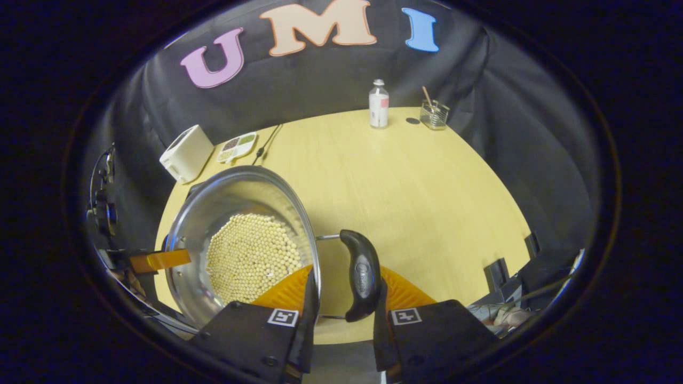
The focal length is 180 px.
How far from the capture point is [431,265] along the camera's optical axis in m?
0.21

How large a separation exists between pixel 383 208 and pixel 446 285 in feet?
0.58

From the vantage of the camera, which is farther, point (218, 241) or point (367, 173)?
point (367, 173)

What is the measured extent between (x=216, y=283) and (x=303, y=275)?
16.3 cm

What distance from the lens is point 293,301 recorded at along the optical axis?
0.244 ft

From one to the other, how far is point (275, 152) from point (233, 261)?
325 millimetres

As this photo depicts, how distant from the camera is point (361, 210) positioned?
0.28m

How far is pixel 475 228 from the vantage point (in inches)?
9.05

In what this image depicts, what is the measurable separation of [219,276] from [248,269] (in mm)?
58

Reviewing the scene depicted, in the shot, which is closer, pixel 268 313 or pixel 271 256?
pixel 268 313

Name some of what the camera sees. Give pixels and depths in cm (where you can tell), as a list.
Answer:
- glass holder (433, 115)
- pot (213, 214): 19.2 cm
- small bottle (379, 104): 37.3 cm

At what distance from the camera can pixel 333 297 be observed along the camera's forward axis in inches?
7.60

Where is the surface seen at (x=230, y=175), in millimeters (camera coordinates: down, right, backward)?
(-28, -133, -171)

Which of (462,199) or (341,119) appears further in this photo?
(341,119)

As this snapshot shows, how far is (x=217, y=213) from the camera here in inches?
7.67

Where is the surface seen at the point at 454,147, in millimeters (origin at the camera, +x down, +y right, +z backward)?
(-146, 295, -363)

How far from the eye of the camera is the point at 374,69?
0.38 m

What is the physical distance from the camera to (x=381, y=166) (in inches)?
13.37
